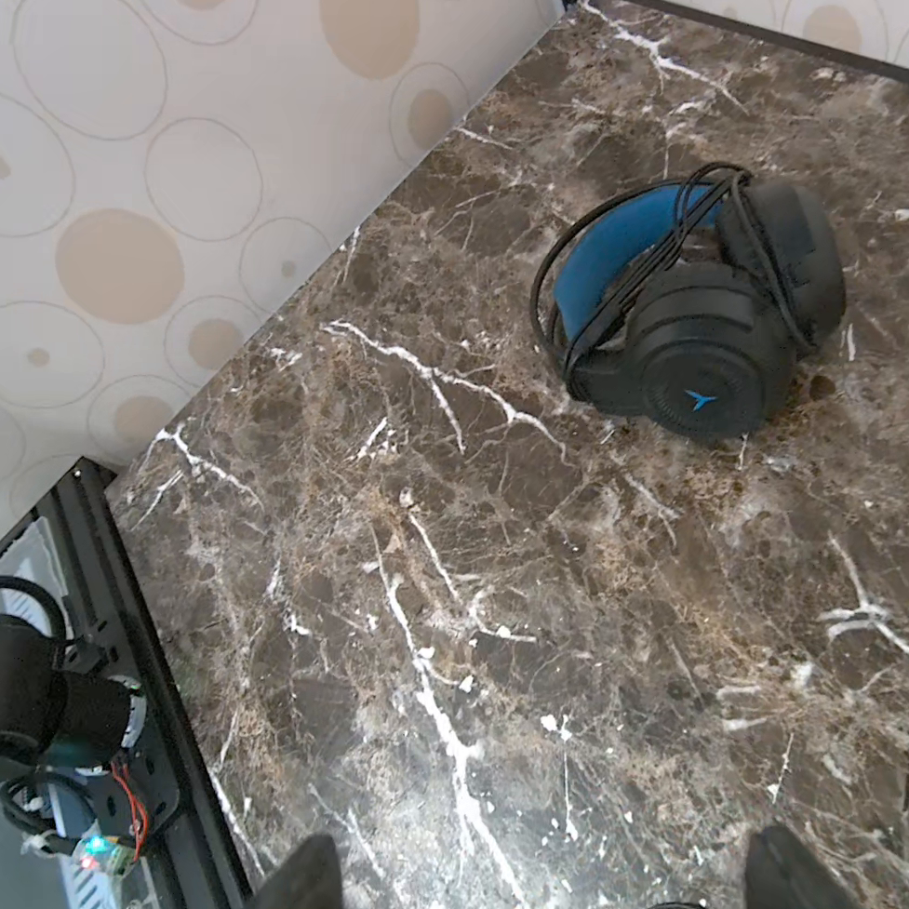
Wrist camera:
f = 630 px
the black headset at pixel (698, 340) forward distance from tips along the gripper's axis: 0.274 m
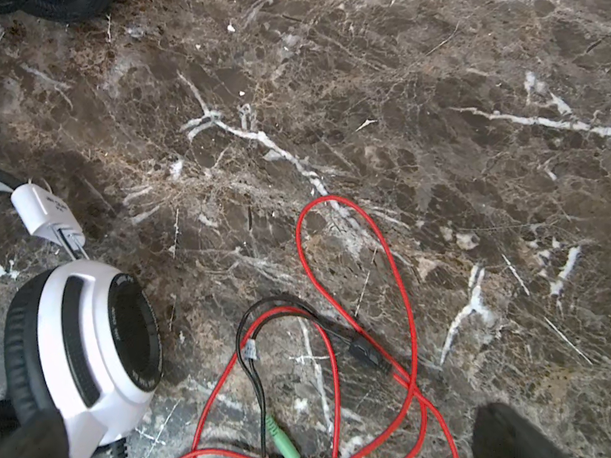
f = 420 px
the short black lead at pixel (252, 337) forward distance from tips along the gripper's axis: 0.142 m
